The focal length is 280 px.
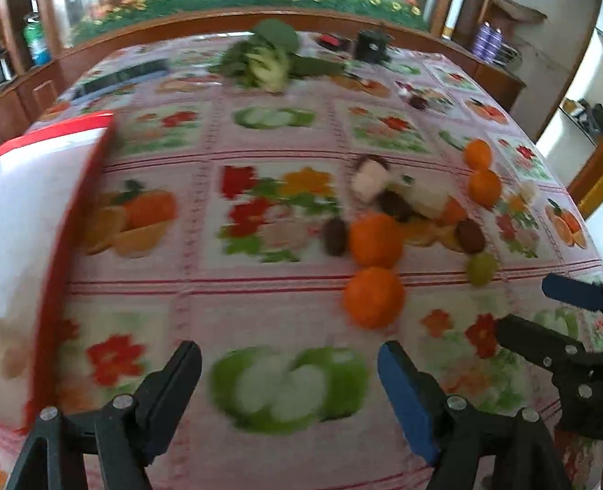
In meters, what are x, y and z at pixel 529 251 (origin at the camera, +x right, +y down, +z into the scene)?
(0.226, 0.001, 0.212)

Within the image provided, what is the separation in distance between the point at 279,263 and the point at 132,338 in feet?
0.331

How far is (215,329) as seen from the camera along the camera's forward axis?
0.145 meters

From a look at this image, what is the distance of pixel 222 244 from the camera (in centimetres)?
17.7

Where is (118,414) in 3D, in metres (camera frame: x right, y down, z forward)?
(-0.052, 0.047, 0.057)

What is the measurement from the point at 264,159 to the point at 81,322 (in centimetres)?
18.6

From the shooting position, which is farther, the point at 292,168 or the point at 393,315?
the point at 292,168

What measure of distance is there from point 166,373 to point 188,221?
12.6 centimetres

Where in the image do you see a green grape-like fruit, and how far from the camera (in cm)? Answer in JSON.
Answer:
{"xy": [482, 267], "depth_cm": 17.0}

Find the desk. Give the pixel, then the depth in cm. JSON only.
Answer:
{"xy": [293, 274], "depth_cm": 17.0}

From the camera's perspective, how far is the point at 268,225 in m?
0.189

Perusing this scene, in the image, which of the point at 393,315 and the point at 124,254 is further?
the point at 124,254

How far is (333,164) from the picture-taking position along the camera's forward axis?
0.766 feet

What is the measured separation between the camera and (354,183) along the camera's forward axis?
0.204m

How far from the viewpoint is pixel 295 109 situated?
28.2 centimetres

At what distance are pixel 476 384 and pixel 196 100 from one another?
1.238 ft

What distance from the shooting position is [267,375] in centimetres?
13.4

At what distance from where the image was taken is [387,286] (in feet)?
0.462

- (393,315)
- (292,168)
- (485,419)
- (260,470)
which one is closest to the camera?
(485,419)
